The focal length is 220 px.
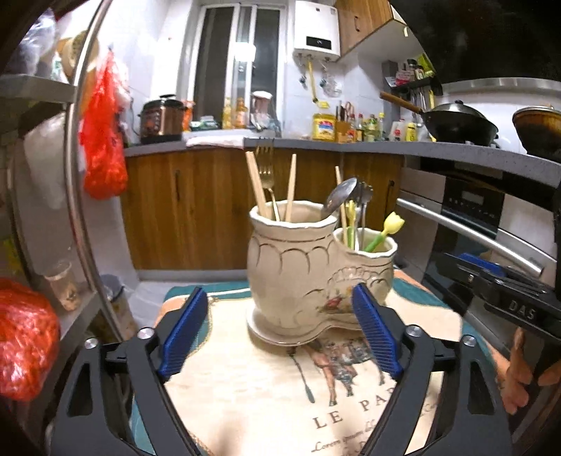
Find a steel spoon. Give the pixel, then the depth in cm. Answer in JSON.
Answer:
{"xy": [339, 198], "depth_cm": 19.1}

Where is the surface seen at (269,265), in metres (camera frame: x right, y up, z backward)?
(-0.010, -0.029, -0.187)

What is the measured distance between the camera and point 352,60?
1180 mm

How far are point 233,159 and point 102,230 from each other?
734 millimetres

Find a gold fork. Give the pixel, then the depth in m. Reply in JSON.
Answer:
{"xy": [265, 168], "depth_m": 0.241}

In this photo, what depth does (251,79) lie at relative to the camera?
1.434 meters

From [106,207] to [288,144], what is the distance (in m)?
0.946

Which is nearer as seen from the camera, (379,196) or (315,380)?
(315,380)

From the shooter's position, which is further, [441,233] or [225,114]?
[225,114]

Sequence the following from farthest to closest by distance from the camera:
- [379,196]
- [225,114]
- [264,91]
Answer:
1. [264,91]
2. [225,114]
3. [379,196]

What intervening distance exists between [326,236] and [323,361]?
0.141m

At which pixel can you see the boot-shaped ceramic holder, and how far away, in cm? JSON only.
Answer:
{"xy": [309, 270], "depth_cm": 18.3}

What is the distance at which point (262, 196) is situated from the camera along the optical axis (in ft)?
0.707

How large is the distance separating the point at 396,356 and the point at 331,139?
4.889 ft

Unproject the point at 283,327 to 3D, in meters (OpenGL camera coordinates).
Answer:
(0.003, -0.101, -0.214)

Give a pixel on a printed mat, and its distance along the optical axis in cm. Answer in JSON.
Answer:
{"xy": [266, 392], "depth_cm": 16.8}

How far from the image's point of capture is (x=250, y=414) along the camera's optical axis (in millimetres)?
142

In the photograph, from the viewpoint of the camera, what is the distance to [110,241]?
0.836 m

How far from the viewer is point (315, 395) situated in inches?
6.47

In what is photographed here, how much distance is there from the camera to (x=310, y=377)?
7.30 inches

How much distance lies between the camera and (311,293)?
0.622 feet
